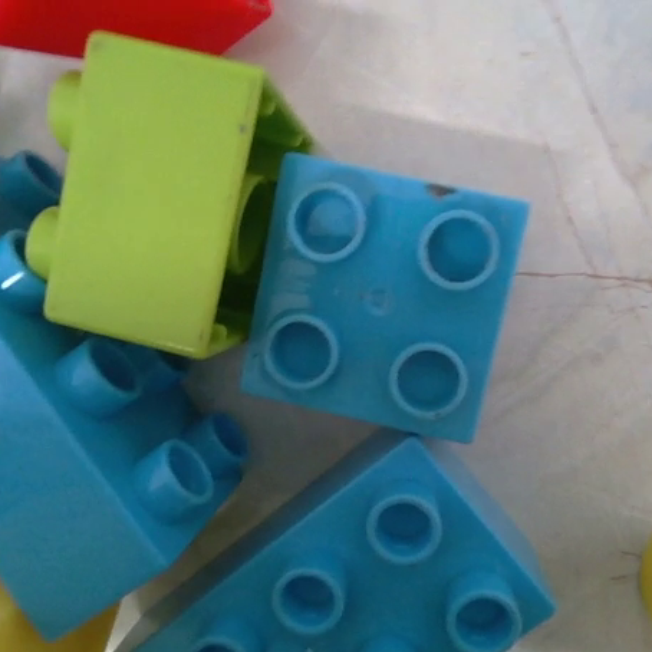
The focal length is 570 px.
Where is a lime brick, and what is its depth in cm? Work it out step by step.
Position in the image: (150, 201)
Edges: (126, 339), (198, 53)
Span in the image = sqrt((198 - 126)**2 + (339 - 53)**2) = 295 px
True span ~ 3.1 cm
Distance from the camera = focal length * true span / span in the image = 570 * 3.1 / 295 = 6.0 cm
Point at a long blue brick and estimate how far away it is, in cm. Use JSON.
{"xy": [407, 552], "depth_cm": 7.3}
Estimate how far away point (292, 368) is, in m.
0.073
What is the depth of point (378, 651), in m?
0.075
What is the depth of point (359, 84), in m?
0.087
